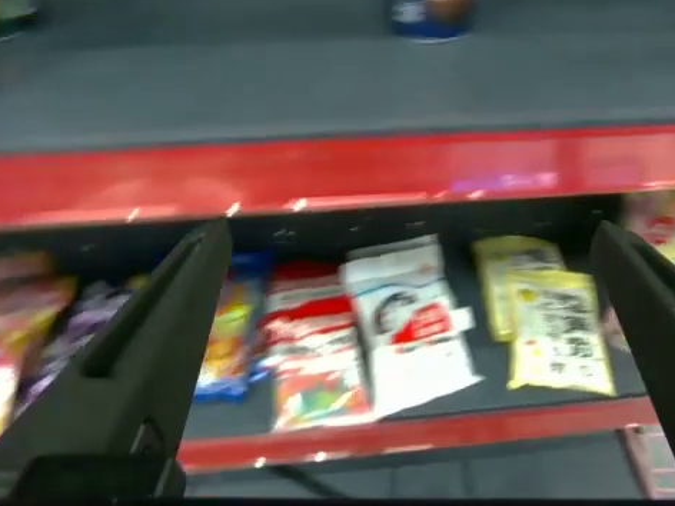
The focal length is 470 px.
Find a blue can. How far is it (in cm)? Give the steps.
Location: (432, 15)
Endpoints: (391, 16), (474, 16)
Size in pixels = 474 − 391 = 83 px
Physical size ≈ 6.5 cm
Depth = focal length × physical size ÷ size in pixels = 470 × 6.5 ÷ 83 = 36.8 cm
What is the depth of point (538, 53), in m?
0.35
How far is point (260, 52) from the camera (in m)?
0.36
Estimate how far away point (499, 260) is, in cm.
73.2
